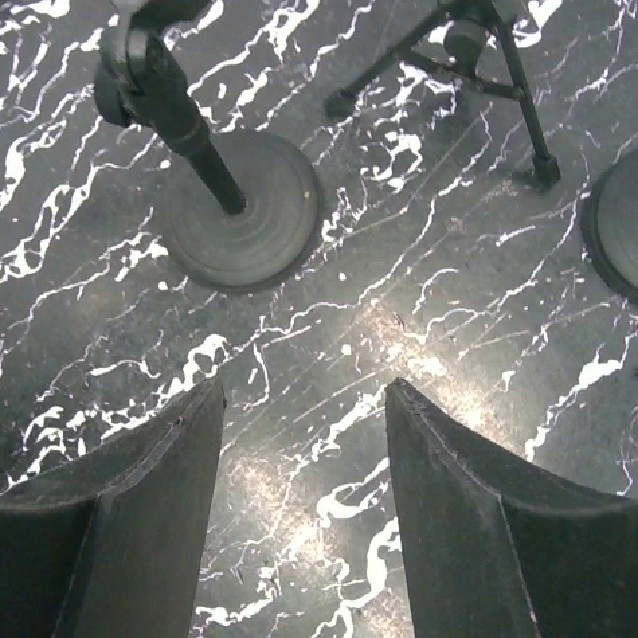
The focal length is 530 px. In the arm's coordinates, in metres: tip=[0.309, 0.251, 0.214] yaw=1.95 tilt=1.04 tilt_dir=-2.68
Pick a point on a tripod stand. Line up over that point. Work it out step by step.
Tripod stand: pixel (478, 14)
Where the gripper would land: (348, 404)
Offset right in the picture ~ 0.077 m
Offset up in the picture ~ 0.198 m
Picture right, in the arm's axes = (cos(yaw), sin(yaw)) = (cos(1.95), sin(1.95)) = (-0.370, 0.929)
Picture up, in the arm's axes = (-sin(yaw), cos(yaw)) = (-0.929, -0.370)
Move = offset right * picture right + offset up * picture up = 0.077 * (-0.370, 0.929) + 0.198 * (-0.929, -0.370) = (-0.212, -0.002) m
Goal = tip + move = (0.309, 0.251) + (-0.212, -0.002) = (0.097, 0.249) m
Distance to move = sqrt((-0.212)**2 + (-0.002)**2) = 0.212 m
Lined up before moving (within 0.02 m)? 0.212 >= 0.02, so no
